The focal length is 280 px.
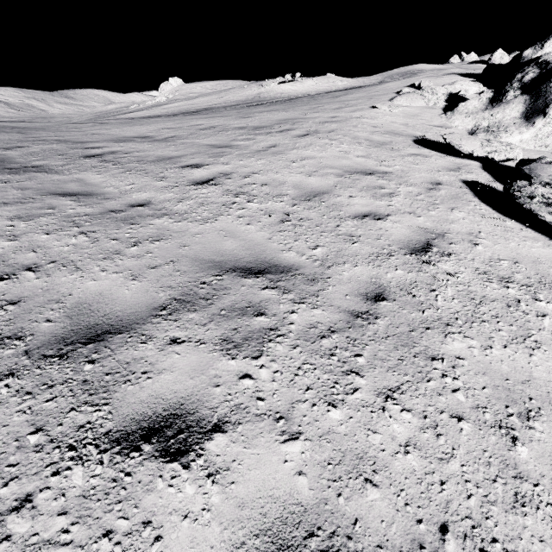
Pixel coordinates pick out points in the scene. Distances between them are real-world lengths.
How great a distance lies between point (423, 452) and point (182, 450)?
151 centimetres

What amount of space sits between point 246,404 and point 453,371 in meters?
1.71

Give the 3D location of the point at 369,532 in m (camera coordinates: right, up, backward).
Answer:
(0.48, -1.33, -1.43)

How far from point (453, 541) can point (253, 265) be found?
2735 millimetres

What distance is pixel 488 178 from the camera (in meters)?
6.23

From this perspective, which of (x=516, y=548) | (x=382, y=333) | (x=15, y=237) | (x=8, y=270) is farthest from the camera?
(x=15, y=237)

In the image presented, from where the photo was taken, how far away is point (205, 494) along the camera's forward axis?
1501mm

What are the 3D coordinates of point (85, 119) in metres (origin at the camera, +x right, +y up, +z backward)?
(-40.20, 33.09, -58.34)

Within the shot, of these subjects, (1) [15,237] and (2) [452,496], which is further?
(1) [15,237]

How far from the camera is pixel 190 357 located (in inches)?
86.9

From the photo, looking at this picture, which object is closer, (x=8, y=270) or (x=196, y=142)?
(x=8, y=270)

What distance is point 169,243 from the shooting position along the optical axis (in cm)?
369

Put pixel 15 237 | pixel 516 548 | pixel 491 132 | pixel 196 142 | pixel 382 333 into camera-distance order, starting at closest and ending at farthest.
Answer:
pixel 516 548 → pixel 382 333 → pixel 15 237 → pixel 196 142 → pixel 491 132

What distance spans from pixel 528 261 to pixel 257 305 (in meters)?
3.80

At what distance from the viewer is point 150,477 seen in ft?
5.07

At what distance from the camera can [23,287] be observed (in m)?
2.79

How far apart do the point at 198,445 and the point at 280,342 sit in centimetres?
98

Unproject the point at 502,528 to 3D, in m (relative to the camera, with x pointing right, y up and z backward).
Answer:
(1.23, -1.37, -1.50)

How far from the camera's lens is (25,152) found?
7.85 metres

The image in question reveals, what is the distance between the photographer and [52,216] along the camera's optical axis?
420 cm

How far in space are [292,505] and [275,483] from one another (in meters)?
0.14

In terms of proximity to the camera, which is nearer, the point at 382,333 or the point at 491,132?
the point at 382,333

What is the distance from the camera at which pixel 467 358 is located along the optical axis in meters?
2.40
